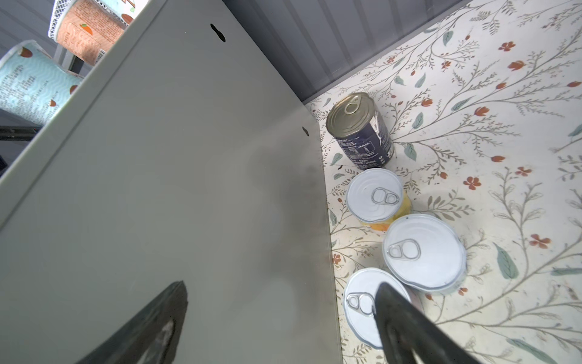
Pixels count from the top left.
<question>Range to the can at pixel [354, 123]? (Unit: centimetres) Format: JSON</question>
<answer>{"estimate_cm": 29.3}</answer>
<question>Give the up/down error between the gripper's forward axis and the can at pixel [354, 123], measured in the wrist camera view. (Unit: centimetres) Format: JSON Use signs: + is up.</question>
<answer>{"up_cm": 2.1}</answer>
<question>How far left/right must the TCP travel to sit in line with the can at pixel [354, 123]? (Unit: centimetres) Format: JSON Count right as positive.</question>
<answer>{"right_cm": 11.0}</answer>
